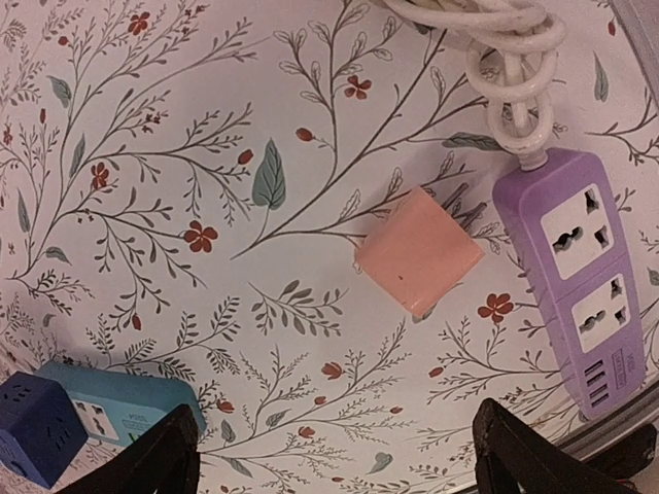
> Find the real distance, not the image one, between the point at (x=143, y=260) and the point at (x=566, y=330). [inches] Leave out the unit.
9.0
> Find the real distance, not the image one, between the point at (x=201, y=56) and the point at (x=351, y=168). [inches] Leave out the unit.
3.7
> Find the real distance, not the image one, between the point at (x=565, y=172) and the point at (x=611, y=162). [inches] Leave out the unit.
2.4
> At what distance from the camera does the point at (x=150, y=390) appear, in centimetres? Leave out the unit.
19.3
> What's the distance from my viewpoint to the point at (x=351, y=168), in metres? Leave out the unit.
0.160
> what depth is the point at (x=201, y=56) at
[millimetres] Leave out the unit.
150
